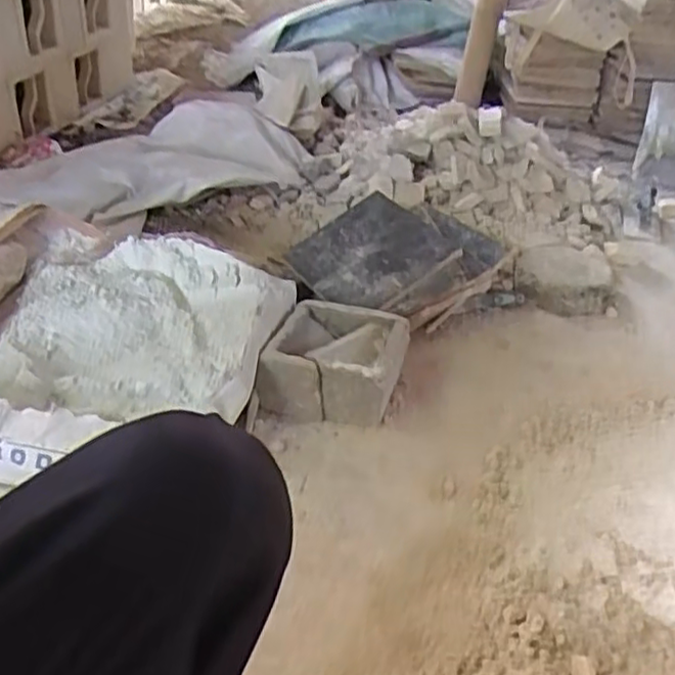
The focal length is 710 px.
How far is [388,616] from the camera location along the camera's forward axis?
0.833m

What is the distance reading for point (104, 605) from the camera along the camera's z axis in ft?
0.999

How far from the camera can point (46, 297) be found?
1144 mm

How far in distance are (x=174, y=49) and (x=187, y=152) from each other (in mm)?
809

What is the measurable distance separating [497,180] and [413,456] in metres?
0.882

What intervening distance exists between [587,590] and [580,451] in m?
0.253

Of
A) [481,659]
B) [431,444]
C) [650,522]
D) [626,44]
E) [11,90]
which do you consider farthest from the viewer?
[626,44]

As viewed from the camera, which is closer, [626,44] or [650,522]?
[650,522]

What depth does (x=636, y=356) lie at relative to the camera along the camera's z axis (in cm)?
134.2

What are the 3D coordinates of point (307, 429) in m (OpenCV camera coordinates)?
(-0.045, 0.136, 1.056)

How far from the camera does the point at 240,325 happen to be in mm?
1122

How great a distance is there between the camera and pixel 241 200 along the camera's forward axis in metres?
1.640

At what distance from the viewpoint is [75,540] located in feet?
1.018

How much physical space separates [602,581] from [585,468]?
178 mm

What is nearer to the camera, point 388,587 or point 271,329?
point 388,587

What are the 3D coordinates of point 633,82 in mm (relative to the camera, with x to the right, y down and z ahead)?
(938, -809, 2254)

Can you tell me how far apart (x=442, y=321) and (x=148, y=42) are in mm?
1659

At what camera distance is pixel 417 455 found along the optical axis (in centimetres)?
103.2

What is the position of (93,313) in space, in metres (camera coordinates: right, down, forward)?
(-0.385, -0.038, 1.123)

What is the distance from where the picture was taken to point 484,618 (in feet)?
2.680

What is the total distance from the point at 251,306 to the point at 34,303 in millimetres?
339

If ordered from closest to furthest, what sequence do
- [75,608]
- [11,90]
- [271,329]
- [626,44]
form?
[75,608] < [271,329] < [11,90] < [626,44]

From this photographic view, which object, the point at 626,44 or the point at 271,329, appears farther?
the point at 626,44
